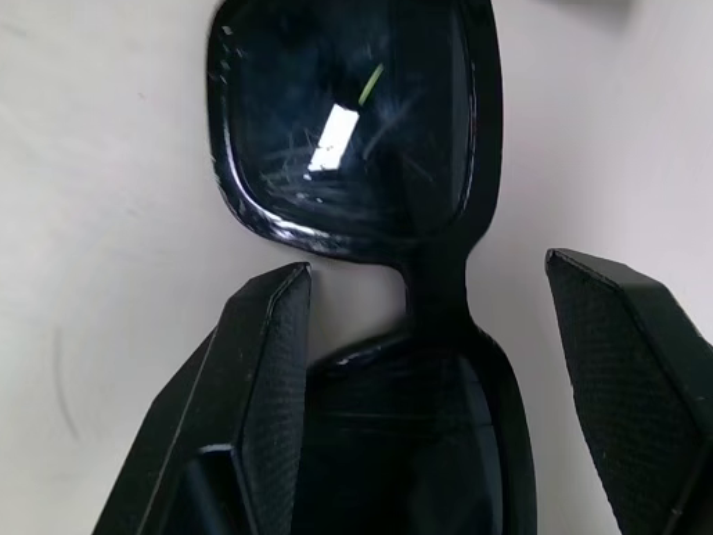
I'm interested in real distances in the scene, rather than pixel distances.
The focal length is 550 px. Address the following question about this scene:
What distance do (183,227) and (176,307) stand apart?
1.4 centimetres

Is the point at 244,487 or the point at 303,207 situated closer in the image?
the point at 244,487

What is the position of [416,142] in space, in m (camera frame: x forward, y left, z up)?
(0.101, -0.011, 0.023)

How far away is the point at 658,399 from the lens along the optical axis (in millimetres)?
64

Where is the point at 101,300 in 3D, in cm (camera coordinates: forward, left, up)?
(9.5, 4.3, -0.5)

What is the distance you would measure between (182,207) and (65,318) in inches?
1.04

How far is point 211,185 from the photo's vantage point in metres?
0.098

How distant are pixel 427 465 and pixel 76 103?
0.291 ft

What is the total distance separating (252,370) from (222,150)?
0.046m

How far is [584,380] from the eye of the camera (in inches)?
3.31

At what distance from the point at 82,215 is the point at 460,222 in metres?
0.067

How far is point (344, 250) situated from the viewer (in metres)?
0.101

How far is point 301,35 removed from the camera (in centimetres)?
9.5

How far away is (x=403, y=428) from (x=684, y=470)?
53 mm

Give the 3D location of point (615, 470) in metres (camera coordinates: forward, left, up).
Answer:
(0.075, -0.035, -0.028)

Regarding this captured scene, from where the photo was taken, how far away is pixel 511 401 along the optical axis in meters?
0.115

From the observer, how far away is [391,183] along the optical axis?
101 mm

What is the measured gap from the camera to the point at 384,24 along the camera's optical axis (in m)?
0.097

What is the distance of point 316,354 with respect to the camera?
0.339ft

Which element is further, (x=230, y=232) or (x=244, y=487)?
(x=230, y=232)
